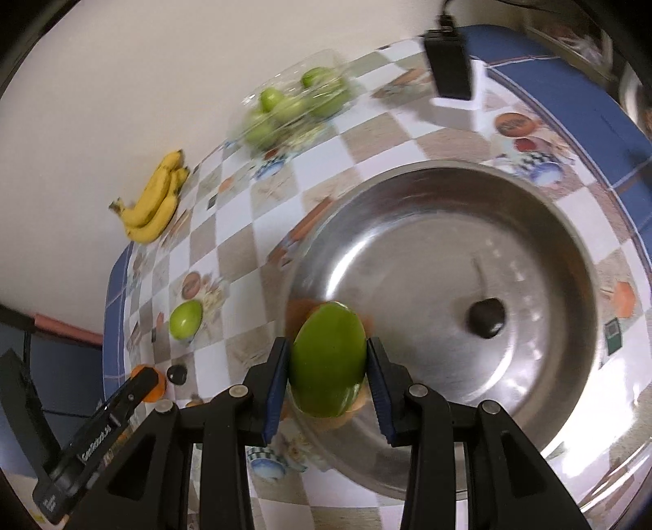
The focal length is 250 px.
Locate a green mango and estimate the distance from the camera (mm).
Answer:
(328, 359), 100 mm

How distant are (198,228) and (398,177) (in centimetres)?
29.7

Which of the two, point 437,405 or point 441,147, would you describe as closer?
point 437,405

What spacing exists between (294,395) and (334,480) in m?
0.124

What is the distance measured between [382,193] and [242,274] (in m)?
0.169

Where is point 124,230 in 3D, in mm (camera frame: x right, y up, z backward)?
(-552, 137, -514)

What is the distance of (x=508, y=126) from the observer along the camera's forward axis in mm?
160

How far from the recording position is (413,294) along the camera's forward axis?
173 millimetres

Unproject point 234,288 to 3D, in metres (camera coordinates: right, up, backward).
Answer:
(-0.101, -0.008, -0.265)

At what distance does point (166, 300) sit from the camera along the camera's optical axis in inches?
13.36

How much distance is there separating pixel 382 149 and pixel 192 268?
289mm

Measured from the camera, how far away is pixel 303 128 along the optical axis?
28.6 centimetres

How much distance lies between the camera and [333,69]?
267 millimetres

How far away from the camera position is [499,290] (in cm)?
14.3

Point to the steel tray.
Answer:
(542, 253)

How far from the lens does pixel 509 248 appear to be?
0.143 m

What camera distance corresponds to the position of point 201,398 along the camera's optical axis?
250mm

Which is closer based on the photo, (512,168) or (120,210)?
(512,168)

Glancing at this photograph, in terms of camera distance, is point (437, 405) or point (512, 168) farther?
point (512, 168)
